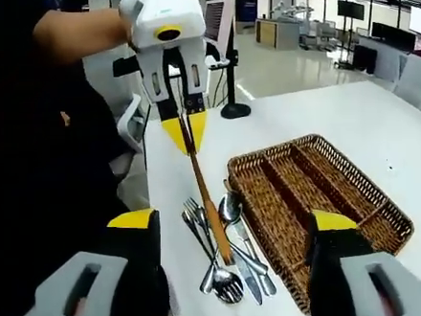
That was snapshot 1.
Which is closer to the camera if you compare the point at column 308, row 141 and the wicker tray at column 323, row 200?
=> the wicker tray at column 323, row 200
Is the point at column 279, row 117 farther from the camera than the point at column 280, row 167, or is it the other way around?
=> the point at column 279, row 117
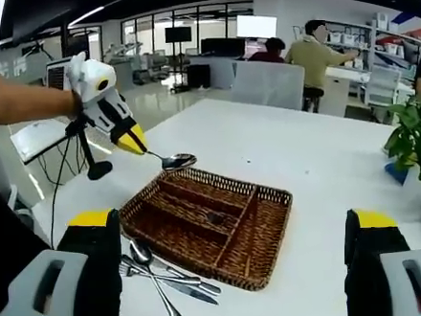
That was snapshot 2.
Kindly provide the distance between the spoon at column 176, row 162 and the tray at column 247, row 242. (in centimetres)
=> 25.0 centimetres
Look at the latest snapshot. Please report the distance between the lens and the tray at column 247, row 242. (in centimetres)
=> 41.4 centimetres
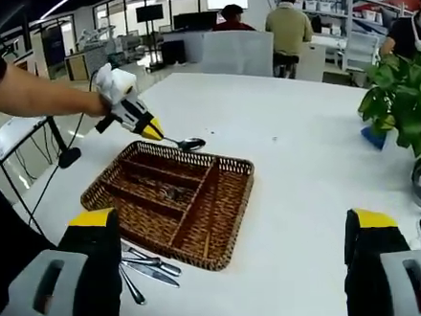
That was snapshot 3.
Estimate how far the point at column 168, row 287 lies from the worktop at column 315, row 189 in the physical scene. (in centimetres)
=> 39.7 centimetres
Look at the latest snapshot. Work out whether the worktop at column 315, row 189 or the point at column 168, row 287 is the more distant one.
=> the worktop at column 315, row 189
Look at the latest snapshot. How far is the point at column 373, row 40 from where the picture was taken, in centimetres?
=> 163.3 centimetres
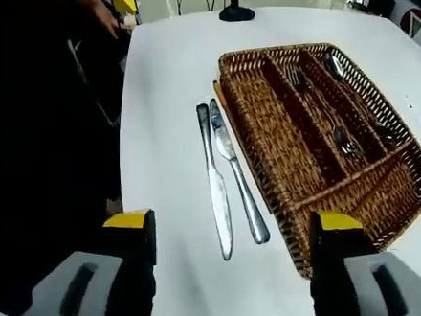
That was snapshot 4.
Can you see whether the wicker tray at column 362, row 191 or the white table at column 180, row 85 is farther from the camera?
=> the white table
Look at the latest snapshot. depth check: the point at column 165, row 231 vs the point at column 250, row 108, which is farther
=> the point at column 250, row 108
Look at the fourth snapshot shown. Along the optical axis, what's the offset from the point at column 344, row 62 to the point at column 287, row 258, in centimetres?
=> -9.5 centimetres
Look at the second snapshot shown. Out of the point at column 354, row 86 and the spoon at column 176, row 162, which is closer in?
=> the spoon at column 176, row 162
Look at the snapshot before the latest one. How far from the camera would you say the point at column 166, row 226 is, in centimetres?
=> 40.2 centimetres
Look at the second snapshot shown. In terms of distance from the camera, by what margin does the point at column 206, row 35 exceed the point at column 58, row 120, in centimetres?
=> 445.4 centimetres
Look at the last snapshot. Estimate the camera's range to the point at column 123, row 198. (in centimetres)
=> 25.4 centimetres
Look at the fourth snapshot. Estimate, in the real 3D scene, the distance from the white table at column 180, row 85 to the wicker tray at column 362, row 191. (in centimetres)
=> 34.1 centimetres
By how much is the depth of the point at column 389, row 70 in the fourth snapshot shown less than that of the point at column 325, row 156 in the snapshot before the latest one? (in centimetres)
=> 20.2 centimetres
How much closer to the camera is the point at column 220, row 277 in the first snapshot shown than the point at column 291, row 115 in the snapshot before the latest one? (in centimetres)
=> 43.4 centimetres
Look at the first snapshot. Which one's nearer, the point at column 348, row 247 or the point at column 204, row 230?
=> the point at column 348, row 247
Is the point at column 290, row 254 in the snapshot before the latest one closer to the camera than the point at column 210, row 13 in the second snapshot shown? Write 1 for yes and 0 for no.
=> 1
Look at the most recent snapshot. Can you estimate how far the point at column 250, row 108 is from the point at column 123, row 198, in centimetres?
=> 22.8 centimetres
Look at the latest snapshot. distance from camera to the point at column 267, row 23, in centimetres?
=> 44.7 centimetres
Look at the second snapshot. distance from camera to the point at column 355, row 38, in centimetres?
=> 320.9 centimetres
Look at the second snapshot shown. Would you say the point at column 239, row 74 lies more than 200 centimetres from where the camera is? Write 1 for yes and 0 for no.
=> 0
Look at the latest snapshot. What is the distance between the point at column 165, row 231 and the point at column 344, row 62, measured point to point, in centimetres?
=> 42.0 centimetres
